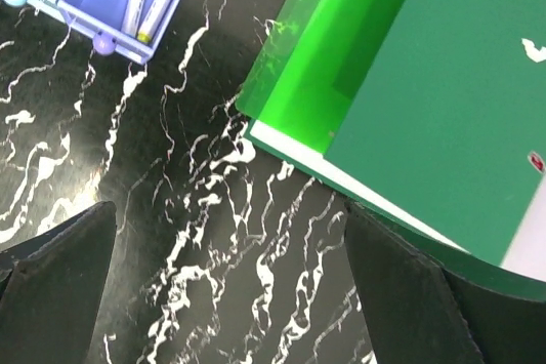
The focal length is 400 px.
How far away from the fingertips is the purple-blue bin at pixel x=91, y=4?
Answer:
~28.5 cm
